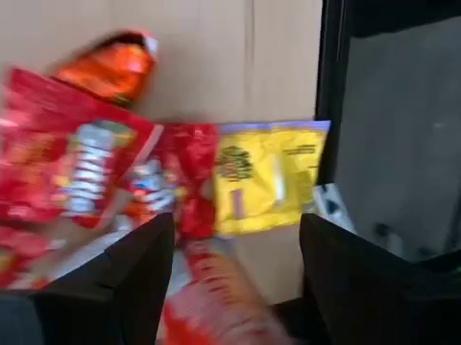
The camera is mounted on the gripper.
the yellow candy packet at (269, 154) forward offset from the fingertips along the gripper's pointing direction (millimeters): 105
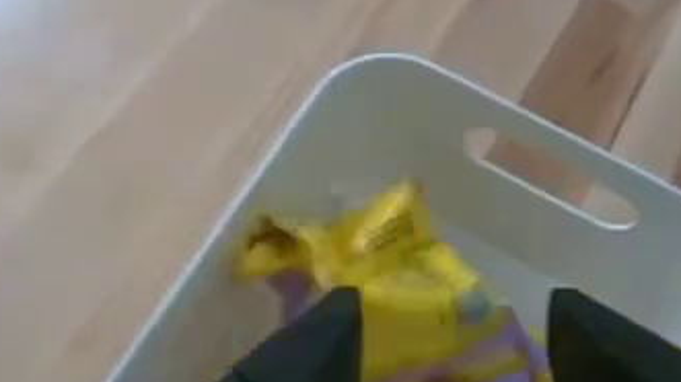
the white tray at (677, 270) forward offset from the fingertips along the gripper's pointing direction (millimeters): 89
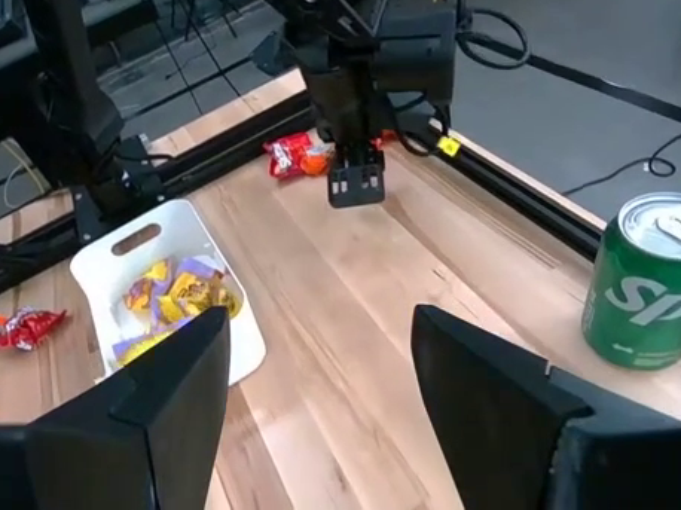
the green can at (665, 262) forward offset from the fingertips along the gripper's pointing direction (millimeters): 154
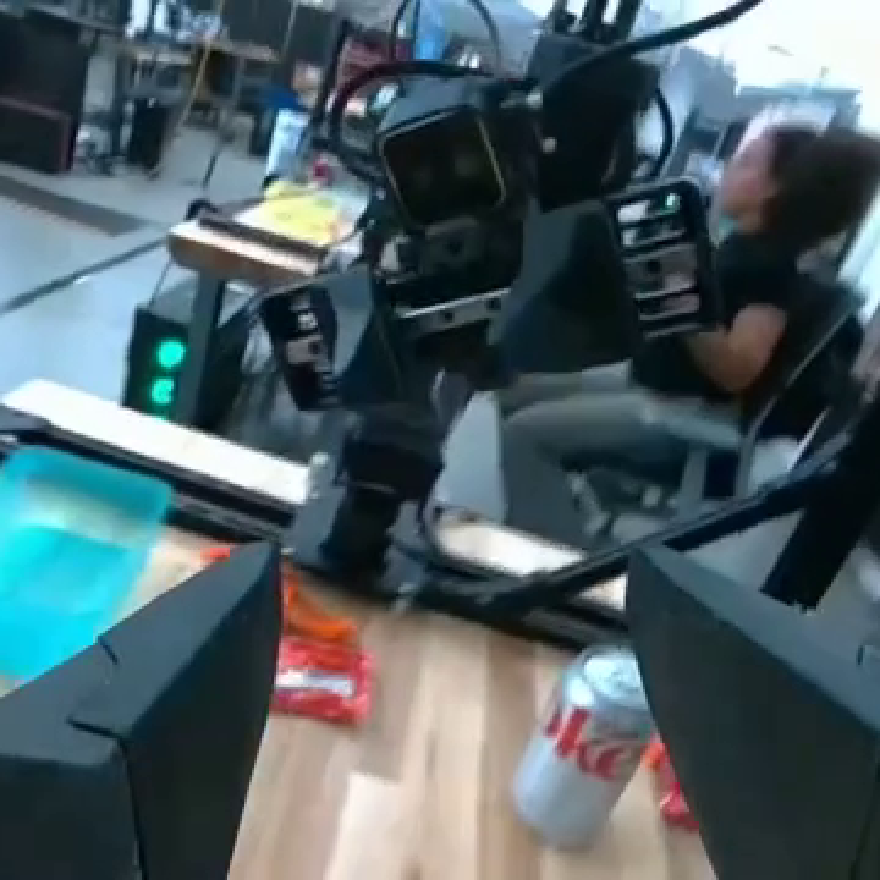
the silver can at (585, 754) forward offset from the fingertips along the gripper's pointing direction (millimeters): 294
